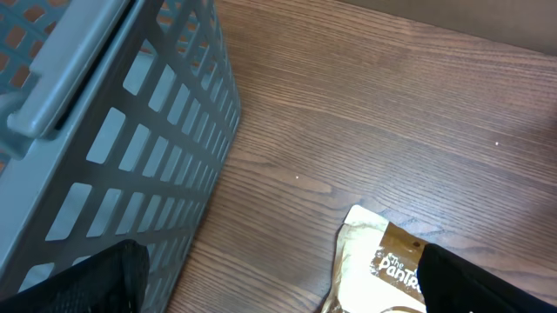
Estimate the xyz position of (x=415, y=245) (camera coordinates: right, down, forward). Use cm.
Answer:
(14.3, 9.3, 29.5)

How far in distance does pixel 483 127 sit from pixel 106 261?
399 millimetres

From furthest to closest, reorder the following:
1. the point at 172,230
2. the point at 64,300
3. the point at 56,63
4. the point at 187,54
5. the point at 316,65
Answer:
1. the point at 316,65
2. the point at 172,230
3. the point at 187,54
4. the point at 56,63
5. the point at 64,300

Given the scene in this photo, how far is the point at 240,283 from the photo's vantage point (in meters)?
0.328

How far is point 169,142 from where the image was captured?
0.184 m

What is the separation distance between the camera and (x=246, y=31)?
0.408 meters

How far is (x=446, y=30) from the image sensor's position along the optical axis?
37.4cm

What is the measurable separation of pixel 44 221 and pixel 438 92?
0.397 meters

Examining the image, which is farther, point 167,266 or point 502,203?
point 502,203

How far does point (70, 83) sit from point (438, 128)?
365mm

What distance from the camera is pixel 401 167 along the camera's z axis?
338mm

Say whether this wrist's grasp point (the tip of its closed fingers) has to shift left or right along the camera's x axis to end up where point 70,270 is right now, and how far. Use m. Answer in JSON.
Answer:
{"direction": "left", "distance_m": 0.051}

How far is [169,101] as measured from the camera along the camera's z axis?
169 mm

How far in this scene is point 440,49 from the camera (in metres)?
0.368

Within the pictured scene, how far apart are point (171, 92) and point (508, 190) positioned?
1.204 feet

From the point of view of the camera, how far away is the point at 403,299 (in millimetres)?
277

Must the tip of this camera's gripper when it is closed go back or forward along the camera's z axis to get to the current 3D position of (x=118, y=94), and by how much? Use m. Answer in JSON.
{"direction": "forward", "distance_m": 0.025}

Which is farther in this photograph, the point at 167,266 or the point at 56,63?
the point at 167,266

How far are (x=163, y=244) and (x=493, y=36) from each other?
1.487ft

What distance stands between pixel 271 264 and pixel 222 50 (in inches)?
9.34

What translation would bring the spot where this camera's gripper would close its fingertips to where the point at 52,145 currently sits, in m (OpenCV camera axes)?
(-0.079, -0.038, 0.003)

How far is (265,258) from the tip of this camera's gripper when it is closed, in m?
0.252

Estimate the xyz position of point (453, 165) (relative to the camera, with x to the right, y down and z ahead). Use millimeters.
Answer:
(206, 10, 332)

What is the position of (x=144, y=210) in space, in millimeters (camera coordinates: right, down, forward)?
(-86, 34, 180)

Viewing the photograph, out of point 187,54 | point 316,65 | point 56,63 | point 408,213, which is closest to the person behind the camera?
point 56,63

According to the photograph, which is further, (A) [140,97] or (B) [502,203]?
(B) [502,203]

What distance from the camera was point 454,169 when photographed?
33.1 cm
